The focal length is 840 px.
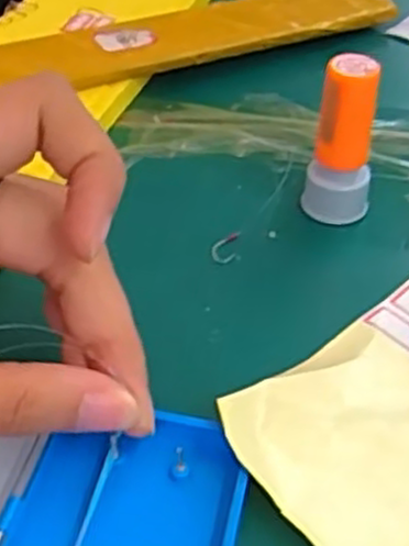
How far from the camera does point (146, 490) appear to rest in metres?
0.221

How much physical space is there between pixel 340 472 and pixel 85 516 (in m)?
0.068

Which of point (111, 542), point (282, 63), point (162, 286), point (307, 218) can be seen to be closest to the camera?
point (111, 542)

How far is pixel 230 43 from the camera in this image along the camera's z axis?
410mm

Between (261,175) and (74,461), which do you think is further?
(261,175)

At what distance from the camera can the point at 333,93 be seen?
29.1cm

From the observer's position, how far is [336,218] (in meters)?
0.315

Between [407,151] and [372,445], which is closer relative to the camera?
[372,445]

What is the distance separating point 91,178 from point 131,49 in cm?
20.4

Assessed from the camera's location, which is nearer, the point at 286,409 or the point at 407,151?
the point at 286,409

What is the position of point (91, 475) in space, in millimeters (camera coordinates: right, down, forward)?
(-30, 53, 221)

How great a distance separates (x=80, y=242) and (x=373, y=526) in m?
0.102

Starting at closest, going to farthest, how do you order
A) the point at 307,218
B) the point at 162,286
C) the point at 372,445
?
1. the point at 372,445
2. the point at 162,286
3. the point at 307,218

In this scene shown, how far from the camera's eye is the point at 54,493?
0.214 metres

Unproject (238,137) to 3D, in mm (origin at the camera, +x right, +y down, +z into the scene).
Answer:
(14, -57, 356)

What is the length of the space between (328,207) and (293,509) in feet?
0.442

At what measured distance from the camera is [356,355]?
0.258 meters

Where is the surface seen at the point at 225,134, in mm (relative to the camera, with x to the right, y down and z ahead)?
(9, -59, 359)

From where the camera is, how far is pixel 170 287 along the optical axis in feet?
0.938

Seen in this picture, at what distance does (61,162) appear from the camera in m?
0.206

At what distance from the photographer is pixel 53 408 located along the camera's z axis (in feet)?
0.693

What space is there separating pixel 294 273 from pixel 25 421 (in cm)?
12.3

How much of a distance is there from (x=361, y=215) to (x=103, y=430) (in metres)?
0.144
